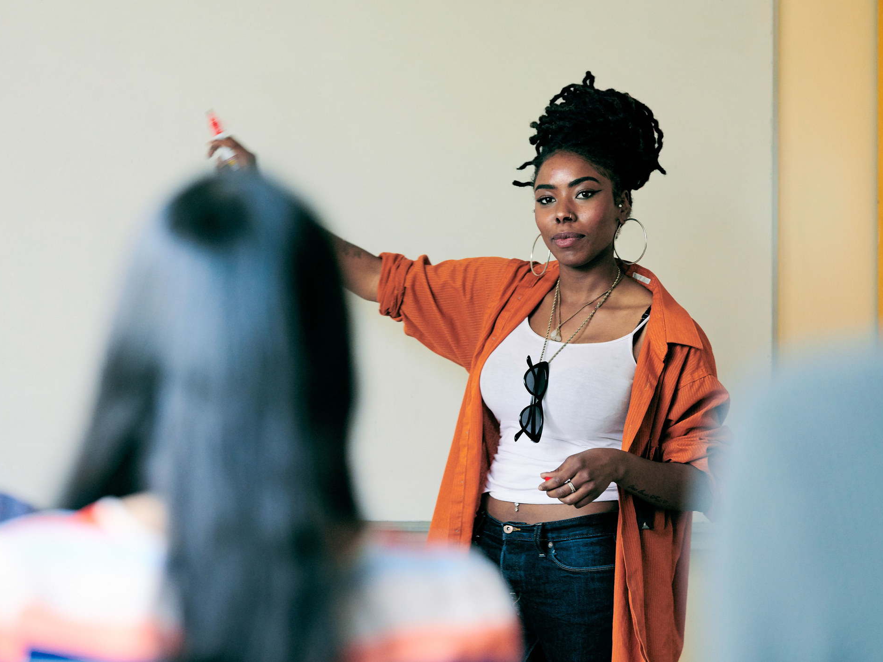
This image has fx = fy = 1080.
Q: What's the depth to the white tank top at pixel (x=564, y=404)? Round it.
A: About 6 ft.
